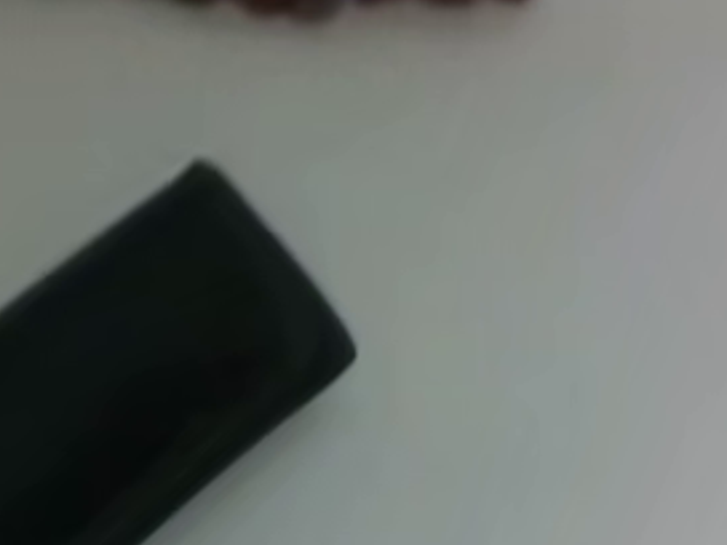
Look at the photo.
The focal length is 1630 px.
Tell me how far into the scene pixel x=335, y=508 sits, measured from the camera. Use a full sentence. The distance between the camera and pixel x=335, y=508 comes out to 41.5 cm.
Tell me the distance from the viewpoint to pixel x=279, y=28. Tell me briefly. Pixel x=279, y=28 lies at roughly 51.4 cm from the camera.
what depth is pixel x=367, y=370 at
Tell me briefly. Pixel x=367, y=370 is at a depth of 44.1 cm.
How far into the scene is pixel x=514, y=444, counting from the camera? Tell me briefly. Pixel x=514, y=444 appears at a camera distance of 42.9 cm.
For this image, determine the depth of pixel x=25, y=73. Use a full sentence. From where the picture was taken, pixel x=25, y=73 is about 50.0 cm away.
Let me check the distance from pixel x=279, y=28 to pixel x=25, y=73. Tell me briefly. Pixel x=279, y=28 and pixel x=25, y=73 sit about 7.9 cm from each other.
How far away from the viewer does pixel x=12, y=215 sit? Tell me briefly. Pixel x=12, y=215 is at a depth of 46.8 cm.
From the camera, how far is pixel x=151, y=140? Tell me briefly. The picture puts pixel x=151, y=140 at a depth of 48.6 cm.
